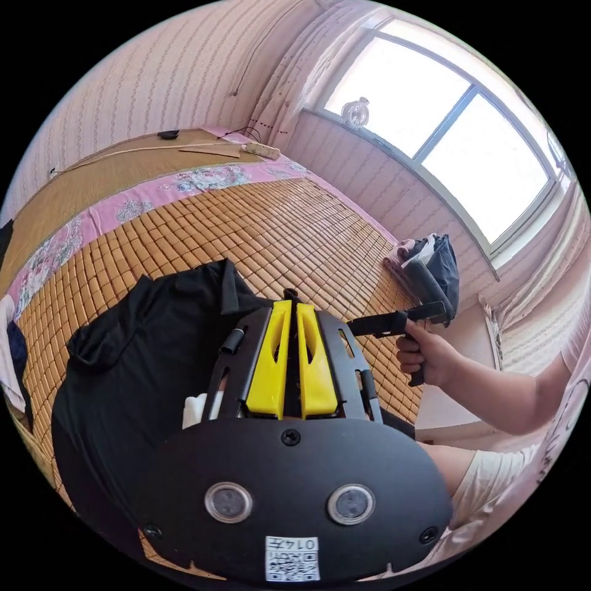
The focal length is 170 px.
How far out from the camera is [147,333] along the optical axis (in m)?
0.19

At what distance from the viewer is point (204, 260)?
0.996 feet

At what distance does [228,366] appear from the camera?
73mm

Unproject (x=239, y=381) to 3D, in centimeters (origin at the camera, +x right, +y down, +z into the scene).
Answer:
(-2.5, 3.3, 6.7)

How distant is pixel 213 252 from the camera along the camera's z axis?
32.1 cm

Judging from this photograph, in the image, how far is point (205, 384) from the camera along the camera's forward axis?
0.20 m

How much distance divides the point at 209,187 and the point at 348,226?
1.674 feet

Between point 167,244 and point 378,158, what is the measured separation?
4.777 feet

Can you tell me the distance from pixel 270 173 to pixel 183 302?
69.3cm

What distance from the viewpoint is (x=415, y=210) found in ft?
3.46

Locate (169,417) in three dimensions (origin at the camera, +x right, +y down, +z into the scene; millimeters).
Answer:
(-164, 146, 157)

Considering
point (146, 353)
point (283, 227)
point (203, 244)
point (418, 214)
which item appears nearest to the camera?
point (146, 353)

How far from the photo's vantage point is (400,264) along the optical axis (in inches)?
22.19

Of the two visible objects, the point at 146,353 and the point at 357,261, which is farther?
the point at 357,261

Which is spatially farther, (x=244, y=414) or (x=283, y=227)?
(x=283, y=227)

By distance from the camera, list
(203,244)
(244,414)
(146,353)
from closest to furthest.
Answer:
(244,414) < (146,353) < (203,244)

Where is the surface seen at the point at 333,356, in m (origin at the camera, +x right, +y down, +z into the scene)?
(0.017, 0.026, 0.080)

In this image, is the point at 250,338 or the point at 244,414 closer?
the point at 244,414

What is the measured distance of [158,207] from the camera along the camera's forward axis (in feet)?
1.05

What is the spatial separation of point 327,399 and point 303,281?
1.061ft

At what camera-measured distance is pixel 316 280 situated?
0.39 metres

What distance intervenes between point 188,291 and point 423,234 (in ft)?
5.16

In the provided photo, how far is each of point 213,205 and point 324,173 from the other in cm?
119.5
